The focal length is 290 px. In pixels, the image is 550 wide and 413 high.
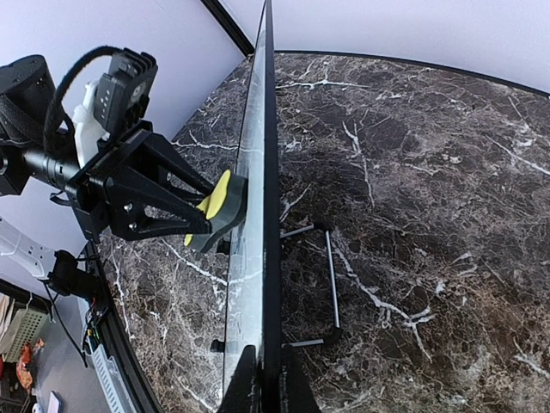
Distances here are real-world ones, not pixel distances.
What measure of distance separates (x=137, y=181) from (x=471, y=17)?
1.585 feet

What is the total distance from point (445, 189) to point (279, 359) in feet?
1.050

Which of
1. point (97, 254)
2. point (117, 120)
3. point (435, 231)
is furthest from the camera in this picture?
point (97, 254)

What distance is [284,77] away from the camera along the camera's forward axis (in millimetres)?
614

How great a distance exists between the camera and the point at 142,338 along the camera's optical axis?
1.470 feet

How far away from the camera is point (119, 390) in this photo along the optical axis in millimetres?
413

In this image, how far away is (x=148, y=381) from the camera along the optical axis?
395 mm

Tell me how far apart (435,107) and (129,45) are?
2.300 feet

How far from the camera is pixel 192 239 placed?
0.716ft

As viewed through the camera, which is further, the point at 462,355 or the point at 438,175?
the point at 438,175

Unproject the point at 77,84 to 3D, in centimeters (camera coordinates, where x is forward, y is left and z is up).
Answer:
(57.5, 46.4, 29.9)

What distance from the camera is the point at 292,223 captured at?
0.408 meters

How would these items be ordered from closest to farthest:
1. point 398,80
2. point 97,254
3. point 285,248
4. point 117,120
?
point 117,120 < point 285,248 < point 398,80 < point 97,254

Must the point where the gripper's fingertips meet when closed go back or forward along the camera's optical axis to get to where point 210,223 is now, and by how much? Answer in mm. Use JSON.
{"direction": "forward", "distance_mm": 110}

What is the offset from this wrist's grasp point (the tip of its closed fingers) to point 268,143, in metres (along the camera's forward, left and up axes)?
(0.032, 0.000, 0.079)

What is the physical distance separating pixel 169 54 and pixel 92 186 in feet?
2.182

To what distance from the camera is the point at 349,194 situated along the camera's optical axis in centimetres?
38.1

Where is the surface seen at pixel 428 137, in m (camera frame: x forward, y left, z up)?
(0.355, -0.221, 0.096)

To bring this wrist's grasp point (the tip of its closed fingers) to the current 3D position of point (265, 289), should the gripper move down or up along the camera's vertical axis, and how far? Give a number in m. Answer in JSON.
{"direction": "up", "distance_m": 0.027}

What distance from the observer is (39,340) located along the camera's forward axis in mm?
659

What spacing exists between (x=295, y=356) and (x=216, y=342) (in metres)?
0.321

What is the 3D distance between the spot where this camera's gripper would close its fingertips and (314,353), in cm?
24.2

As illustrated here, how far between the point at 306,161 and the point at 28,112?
1.230 ft

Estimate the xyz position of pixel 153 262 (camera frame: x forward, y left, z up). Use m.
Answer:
(0.533, 0.220, -0.107)

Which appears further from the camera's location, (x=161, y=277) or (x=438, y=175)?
(x=161, y=277)

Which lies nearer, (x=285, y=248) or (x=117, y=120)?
(x=117, y=120)

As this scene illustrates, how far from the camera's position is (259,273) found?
100mm
